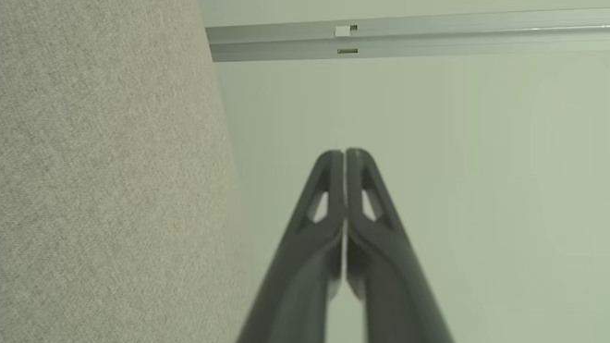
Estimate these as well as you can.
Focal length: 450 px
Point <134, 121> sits 278mm from the camera.
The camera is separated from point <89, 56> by 235mm.
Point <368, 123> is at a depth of 838mm.
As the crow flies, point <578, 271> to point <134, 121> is 1056mm.
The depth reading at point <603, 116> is 770mm.
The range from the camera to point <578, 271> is 1001mm.
